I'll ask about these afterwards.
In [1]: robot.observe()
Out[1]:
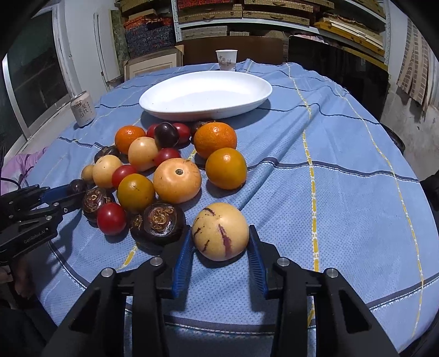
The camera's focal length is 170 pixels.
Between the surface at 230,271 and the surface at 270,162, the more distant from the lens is the surface at 270,162.
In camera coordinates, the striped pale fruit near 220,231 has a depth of 10.2cm.
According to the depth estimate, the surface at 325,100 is 28.5cm from the camera.
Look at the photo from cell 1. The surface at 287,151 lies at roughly 19.3cm from the camera.
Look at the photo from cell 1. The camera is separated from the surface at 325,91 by 32.0cm.
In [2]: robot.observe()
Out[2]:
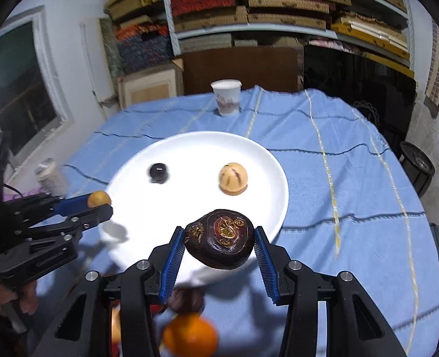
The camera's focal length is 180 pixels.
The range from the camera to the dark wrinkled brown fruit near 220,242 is 10.4cm.
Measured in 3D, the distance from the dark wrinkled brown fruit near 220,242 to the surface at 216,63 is 131.6cm.
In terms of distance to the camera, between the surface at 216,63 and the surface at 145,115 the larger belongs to the surface at 216,63.
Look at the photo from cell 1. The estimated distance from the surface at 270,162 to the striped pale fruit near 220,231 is 10.4cm.
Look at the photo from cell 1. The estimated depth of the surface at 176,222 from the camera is 12.3cm.
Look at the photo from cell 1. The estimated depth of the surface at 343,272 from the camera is 9.4cm.
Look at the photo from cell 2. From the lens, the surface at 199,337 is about 10.0cm away.
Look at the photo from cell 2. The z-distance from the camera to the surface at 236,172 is 23.3cm.
